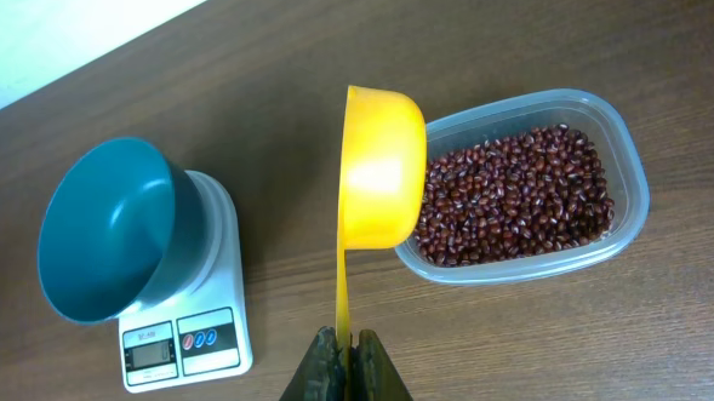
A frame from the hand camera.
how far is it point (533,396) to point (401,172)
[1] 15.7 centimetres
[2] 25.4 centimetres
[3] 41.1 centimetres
2
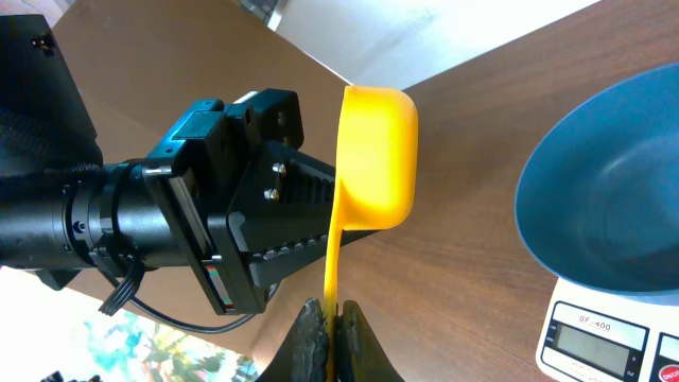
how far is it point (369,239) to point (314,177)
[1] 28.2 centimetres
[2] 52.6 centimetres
2
